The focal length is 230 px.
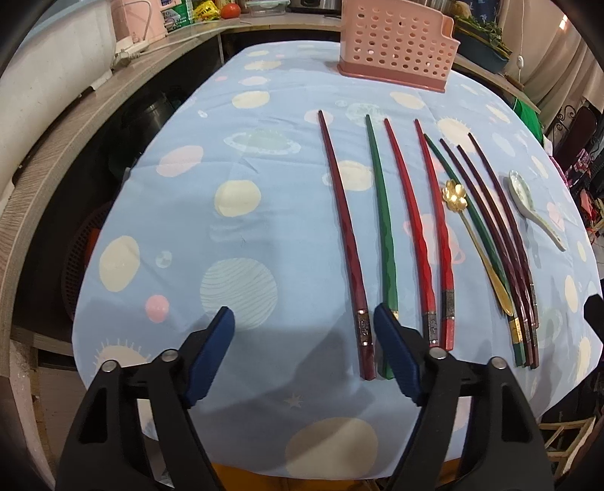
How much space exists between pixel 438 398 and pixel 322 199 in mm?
142

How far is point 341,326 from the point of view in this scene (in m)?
0.124

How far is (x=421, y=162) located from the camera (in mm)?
187

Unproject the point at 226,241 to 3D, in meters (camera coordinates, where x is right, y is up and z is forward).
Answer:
(-0.051, 0.003, 0.148)

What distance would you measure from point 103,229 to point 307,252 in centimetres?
18.5

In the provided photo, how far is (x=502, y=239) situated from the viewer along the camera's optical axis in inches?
5.97

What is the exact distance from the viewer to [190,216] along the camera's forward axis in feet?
0.514

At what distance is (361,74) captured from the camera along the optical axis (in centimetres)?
27.1

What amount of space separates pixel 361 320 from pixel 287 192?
101 mm

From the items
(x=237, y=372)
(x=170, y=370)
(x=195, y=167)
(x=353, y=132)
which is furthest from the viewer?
(x=353, y=132)

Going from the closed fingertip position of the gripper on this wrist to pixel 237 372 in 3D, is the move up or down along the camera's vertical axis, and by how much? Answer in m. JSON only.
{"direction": "down", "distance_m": 0.036}

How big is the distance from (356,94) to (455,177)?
16.3 cm

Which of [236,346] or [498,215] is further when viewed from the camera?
[498,215]

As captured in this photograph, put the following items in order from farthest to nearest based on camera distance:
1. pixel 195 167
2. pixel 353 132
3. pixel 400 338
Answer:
1. pixel 353 132
2. pixel 195 167
3. pixel 400 338

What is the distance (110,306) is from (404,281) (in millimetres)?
208

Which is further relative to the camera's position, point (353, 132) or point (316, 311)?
point (353, 132)

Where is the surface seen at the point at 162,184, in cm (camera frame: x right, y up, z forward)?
(-12.3, 5.3, 17.2)

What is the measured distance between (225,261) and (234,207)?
4.2 centimetres

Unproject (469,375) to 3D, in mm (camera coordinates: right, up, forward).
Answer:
(60, -47, 58)

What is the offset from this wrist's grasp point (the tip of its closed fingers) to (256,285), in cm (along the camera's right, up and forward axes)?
(-2.7, 1.1, 0.4)

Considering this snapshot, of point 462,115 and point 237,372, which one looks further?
point 462,115

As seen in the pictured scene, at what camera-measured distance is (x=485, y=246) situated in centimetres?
14.7

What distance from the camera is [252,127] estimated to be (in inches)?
8.10

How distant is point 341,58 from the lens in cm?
27.4

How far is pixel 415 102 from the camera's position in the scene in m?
0.245

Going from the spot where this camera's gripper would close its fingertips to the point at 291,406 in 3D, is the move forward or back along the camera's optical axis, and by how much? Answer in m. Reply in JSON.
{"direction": "back", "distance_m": 0.027}

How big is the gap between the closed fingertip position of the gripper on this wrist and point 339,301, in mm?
21
